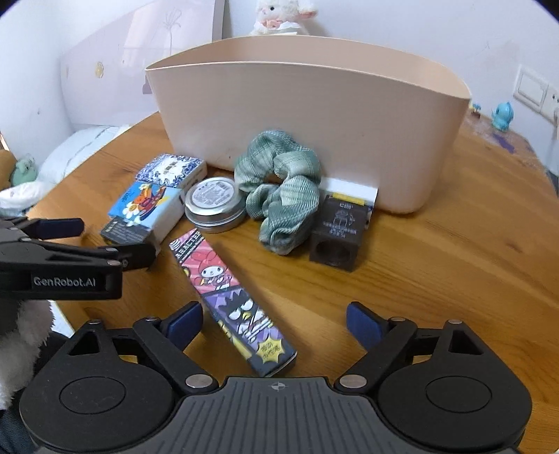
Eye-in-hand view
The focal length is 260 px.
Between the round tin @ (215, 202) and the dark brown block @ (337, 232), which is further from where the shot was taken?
That's the round tin.
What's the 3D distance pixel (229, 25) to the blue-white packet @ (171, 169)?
It comes to 67.4 centimeters.
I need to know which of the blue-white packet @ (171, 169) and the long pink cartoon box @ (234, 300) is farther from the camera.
My answer is the blue-white packet.
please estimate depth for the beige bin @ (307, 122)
Estimated at 16.5 centimeters.
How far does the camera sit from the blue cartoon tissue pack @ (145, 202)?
Somewhere near 20.3 centimeters.
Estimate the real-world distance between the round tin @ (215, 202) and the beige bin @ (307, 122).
I get 9.4 centimeters.
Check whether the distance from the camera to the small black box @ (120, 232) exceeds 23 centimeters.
nope
